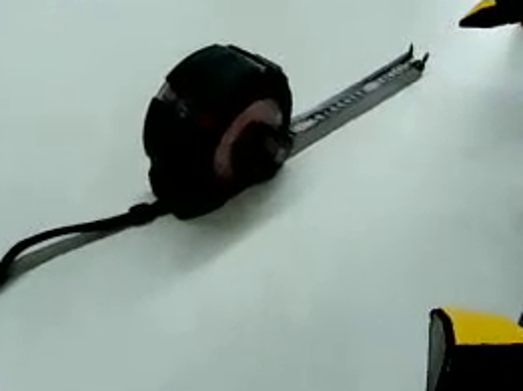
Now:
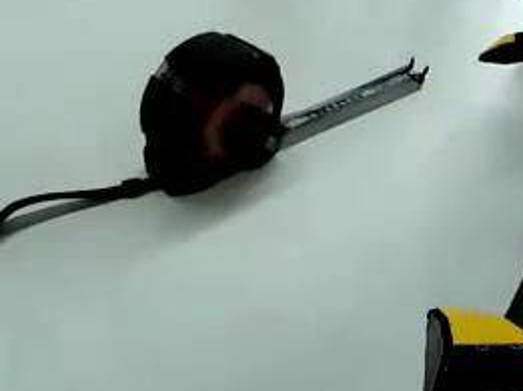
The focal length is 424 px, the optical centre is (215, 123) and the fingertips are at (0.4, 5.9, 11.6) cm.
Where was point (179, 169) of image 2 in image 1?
[189, 193]
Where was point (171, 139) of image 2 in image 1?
[179, 163]
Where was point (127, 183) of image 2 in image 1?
[134, 209]
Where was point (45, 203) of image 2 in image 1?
[53, 239]
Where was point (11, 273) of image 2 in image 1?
[24, 312]
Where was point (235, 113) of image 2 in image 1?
[245, 132]
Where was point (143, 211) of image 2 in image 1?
[153, 239]
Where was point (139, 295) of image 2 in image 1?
[160, 331]
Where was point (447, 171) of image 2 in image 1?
[455, 165]
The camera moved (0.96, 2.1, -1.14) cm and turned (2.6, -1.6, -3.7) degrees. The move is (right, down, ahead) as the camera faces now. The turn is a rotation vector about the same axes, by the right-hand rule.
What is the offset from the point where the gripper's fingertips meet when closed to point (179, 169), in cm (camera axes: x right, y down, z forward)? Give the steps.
In image 1: (189, 193)
Lens distortion: small
Without the rotation = (189, 193) rotated by (-2.6, 1.6, 3.7) degrees = (196, 211)
Shift in y = 211 - 169 = 42 px
Pixels from centre = 211 - 123 = 88 px
Depth = (focal length * move down - pixels from centre * move ahead) / shift = (424 * 2.1 - 88 * (-1.14)) / 42 = (890.4 - (-100.32)) / 42 = 990.72 / 42 = 23.6 cm
Right of the camera = (x - centre x) * depth / focal length = (179 - 215) * 23.6 / 424 = -2.0 cm
Down from the camera = (y - centre y) * depth / focal length = (169 - 123) * 23.6 / 424 = 2.6 cm
Offset = (right, down, depth) - fingertips = (-2.0, 2.6, 23.6) - (0.4, 5.9, 11.6) = (-2.4, -3.3, 12.0) cm
Between the fingers? no
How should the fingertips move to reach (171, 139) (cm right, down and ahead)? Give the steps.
In image 1: (179, 163)
Lens distortion: small
Without the rotation = (179, 163) rotated by (-2.6, 1.6, 3.7) degrees = (188, 180)
Shift in y = 180 - 139 = 41 px
Pixels from centre = 180 - 123 = 57 px
Depth = (focal length * move down - pixels from centre * move ahead) / shift = (424 * 2.1 - 57 * (-1.14)) / 41 = (890.4 - (-64.98)) / 41 = 955.38 / 41 = 23.3 cm
Right of the camera = (x - centre x) * depth / focal length = (171 - 215) * 23.3 / 424 = -2.4 cm
Down from the camera = (y - centre y) * depth / focal length = (139 - 123) * 23.3 / 424 = 0.9 cm
Offset = (right, down, depth) - fingertips = (-2.4, 0.9, 23.3) - (0.4, 5.9, 11.6) = (-2.8, -5.0, 11.7) cm
Between the fingers? no
